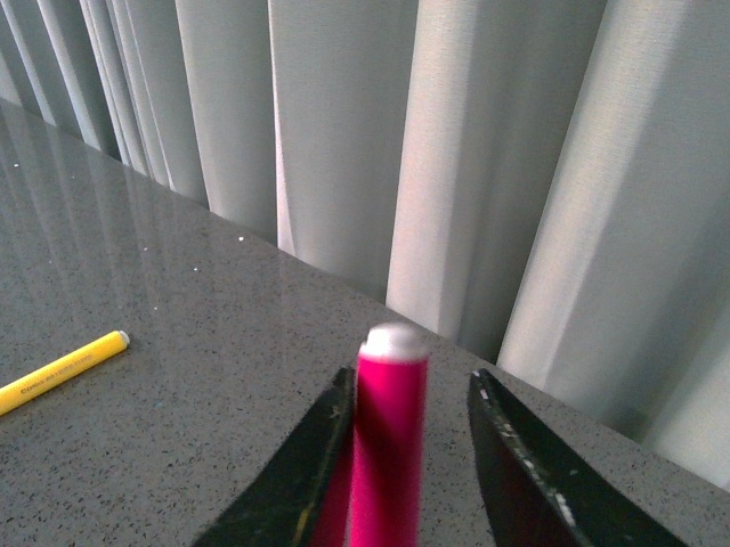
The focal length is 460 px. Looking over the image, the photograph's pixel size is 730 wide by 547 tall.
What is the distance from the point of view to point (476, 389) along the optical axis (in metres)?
0.09

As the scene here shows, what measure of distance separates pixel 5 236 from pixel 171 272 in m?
0.21

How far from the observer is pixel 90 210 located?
55.7 centimetres

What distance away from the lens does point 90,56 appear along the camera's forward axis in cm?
64.8

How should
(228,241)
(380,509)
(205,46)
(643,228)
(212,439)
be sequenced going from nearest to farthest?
(380,509), (643,228), (212,439), (205,46), (228,241)

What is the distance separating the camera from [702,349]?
0.981 ft

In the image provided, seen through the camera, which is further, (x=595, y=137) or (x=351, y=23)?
(x=351, y=23)

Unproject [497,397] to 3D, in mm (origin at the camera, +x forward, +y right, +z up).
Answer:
(87, 25, -23)

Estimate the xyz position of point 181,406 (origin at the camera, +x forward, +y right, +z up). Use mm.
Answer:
(315, -128, -89)

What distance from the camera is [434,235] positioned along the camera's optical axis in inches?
14.07

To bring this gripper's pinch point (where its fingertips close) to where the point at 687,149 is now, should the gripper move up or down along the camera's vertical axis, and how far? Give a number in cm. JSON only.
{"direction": "up", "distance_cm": 9.1}

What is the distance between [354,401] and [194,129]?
54.1 centimetres

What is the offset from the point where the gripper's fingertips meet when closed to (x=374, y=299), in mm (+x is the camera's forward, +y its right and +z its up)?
(365, 1, 2)

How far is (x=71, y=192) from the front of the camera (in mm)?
599

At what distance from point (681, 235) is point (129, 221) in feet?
1.78

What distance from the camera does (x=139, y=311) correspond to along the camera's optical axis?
400 millimetres

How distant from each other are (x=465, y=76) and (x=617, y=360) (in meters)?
0.23

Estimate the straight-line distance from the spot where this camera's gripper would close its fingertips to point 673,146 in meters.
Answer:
0.23

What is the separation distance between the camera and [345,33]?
1.113 ft

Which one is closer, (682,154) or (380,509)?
(380,509)

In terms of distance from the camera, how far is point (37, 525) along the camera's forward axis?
0.803ft

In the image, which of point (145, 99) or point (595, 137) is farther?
point (145, 99)

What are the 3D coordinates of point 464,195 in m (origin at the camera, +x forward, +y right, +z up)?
(0.338, 0.074, 0.062)

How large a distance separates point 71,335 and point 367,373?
0.37 meters

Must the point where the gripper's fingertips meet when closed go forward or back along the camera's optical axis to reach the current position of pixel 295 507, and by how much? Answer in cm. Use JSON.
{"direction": "back", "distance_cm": 3.8}

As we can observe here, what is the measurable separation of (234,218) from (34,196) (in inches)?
10.86

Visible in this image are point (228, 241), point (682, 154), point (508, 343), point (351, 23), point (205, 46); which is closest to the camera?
point (682, 154)
